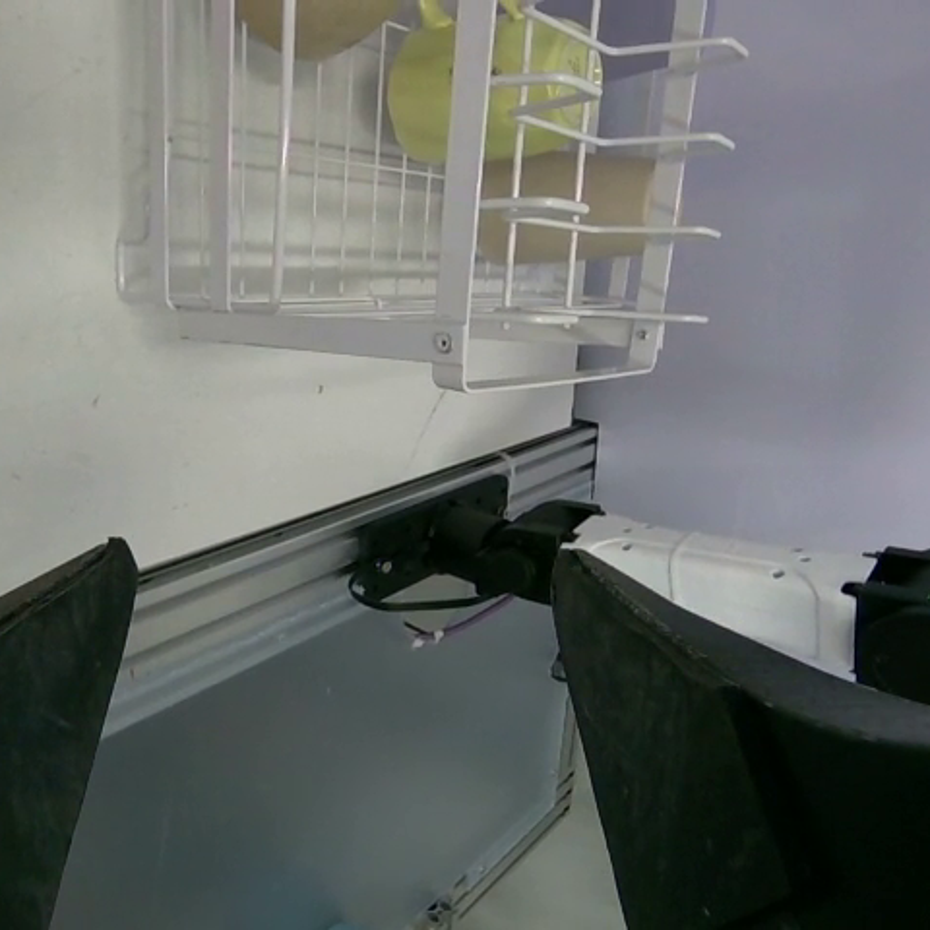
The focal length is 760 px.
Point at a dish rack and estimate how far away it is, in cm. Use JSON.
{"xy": [349, 233], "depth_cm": 54.1}
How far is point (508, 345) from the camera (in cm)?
71.7
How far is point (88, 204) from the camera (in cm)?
40.1
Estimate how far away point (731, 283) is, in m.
0.742
